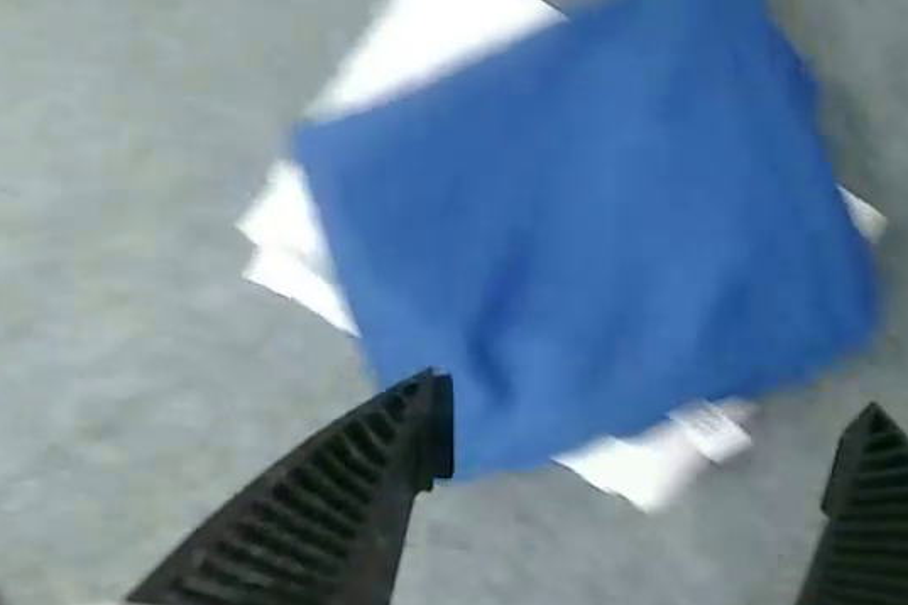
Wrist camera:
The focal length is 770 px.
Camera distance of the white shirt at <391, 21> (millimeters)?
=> Around 289mm.
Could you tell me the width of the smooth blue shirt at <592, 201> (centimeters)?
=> Somewhere near 16.3cm.
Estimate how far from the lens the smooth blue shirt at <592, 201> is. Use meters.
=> Roughly 0.254m from the viewpoint.
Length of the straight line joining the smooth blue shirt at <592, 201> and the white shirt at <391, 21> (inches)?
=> Just about 4.2in.
